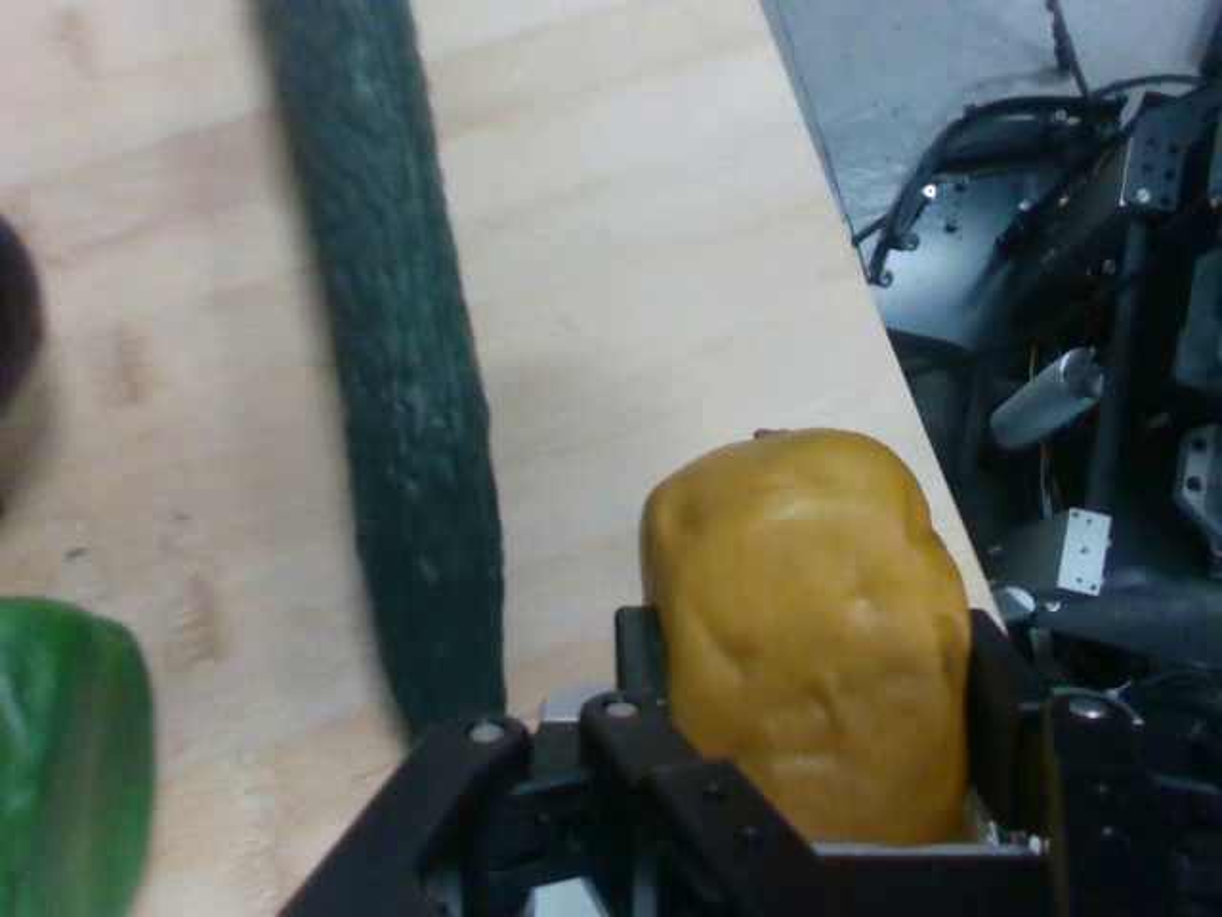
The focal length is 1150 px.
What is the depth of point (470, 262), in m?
0.317
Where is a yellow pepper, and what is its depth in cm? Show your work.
Location: (804, 583)
Opposite edges: (665, 637), (969, 637)
Apparent size = 969 − 665 = 304 px
Physical size ≈ 4.2 cm
Depth = focal length × physical size ÷ apparent size = 1150 × 4.2 ÷ 304 = 15.9 cm
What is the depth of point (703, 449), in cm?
30.8
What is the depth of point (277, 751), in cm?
29.2
